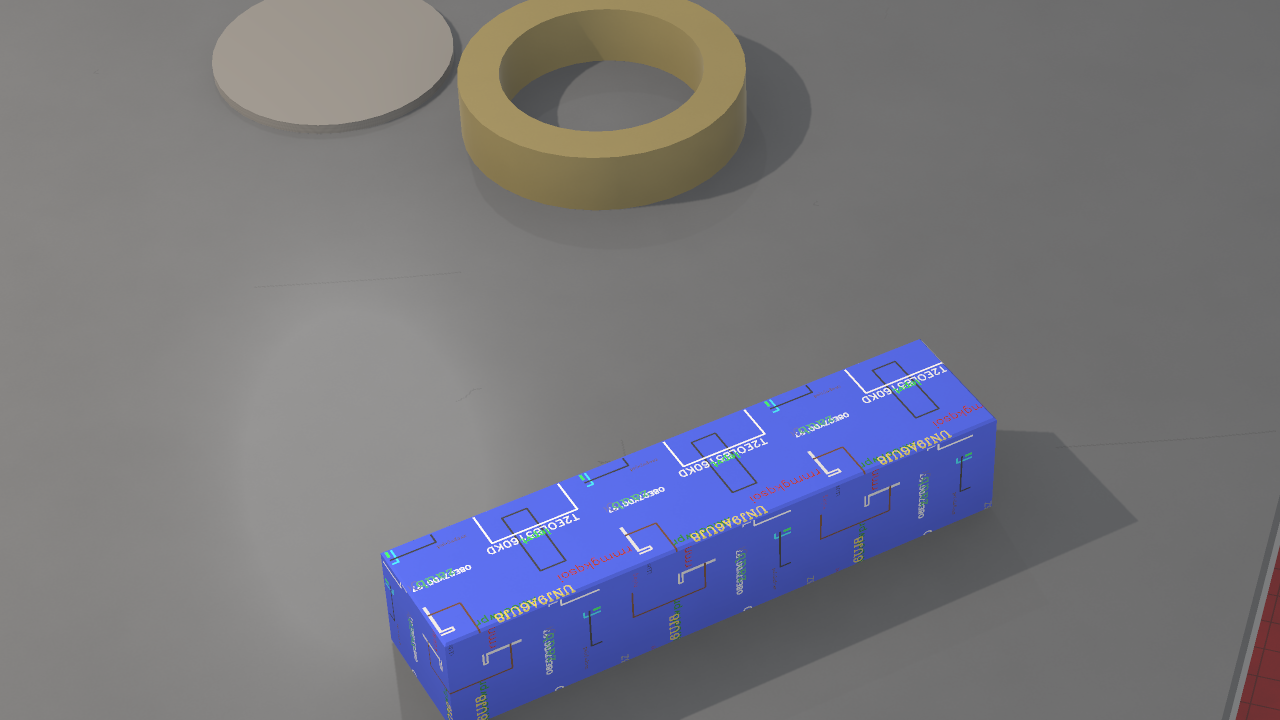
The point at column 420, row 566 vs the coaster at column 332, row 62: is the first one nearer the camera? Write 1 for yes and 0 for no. 1
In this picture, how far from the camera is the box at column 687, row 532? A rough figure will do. Roughly 93 centimeters.
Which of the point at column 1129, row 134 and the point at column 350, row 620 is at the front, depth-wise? The point at column 350, row 620 is closer.
